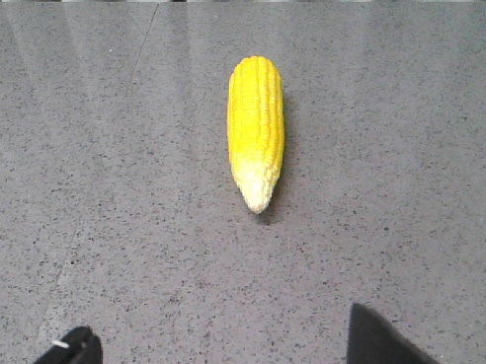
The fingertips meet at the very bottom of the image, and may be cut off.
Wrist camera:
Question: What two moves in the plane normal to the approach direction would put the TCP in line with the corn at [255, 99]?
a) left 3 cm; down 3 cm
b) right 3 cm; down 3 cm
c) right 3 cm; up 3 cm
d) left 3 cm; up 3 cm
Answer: c)

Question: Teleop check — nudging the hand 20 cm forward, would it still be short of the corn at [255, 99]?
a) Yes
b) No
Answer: a)

